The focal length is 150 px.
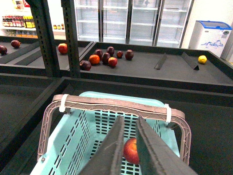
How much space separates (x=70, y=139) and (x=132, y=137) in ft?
0.739

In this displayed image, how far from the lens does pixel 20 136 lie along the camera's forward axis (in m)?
0.528

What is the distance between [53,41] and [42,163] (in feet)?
2.341

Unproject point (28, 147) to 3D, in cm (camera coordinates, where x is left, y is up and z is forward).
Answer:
(32.3, -21.3, 52.9)

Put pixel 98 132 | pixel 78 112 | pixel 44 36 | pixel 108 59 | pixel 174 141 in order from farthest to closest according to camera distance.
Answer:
1. pixel 108 59
2. pixel 44 36
3. pixel 98 132
4. pixel 78 112
5. pixel 174 141

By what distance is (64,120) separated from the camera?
38.6 centimetres

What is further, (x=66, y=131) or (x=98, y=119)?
(x=98, y=119)

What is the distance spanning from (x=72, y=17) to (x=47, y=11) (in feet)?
0.514

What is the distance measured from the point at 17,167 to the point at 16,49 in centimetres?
146.6

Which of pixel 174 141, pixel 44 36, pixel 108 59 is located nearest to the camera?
pixel 174 141

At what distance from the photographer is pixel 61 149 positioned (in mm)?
366

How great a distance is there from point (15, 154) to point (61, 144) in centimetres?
27.4

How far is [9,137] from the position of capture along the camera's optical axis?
1.646 ft

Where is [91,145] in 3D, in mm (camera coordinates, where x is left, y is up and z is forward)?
(93, -213, 544)

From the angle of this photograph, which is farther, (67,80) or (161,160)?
(67,80)

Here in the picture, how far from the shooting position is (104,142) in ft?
0.247

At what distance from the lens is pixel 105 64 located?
124.4 centimetres

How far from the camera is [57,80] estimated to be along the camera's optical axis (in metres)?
0.857

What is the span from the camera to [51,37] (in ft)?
2.645

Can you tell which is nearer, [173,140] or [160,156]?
[160,156]

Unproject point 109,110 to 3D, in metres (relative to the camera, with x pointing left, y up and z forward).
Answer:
(0.013, -0.041, 0.284)

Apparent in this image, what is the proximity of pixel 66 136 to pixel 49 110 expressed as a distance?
0.395 feet

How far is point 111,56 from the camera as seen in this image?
1405mm
